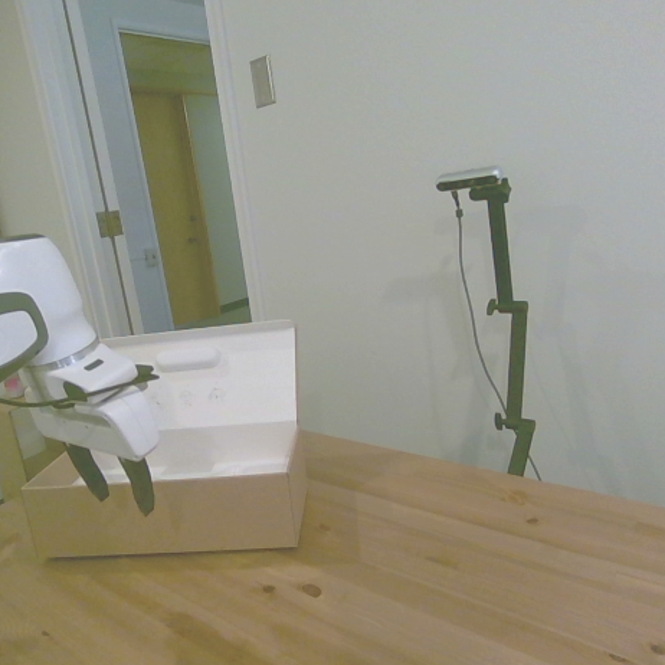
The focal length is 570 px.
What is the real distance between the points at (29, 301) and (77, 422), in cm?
16.7
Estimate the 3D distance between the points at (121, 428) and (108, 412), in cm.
2.1
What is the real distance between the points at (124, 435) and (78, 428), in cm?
9.2
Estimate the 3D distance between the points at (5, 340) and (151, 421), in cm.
16.9
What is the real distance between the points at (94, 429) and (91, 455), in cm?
9.8
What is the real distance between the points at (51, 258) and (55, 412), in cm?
19.7
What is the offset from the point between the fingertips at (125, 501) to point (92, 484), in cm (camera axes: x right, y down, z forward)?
-4.4, -2.0, 0.7
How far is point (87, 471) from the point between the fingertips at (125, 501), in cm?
6.2
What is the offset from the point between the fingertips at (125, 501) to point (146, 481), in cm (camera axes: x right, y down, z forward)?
3.6, -3.6, -4.4
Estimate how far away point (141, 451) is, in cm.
60.8
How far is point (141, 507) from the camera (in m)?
0.67
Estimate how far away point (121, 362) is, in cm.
61.3
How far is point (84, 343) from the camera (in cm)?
61.1
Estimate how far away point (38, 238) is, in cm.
57.5
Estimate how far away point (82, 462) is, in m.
0.71
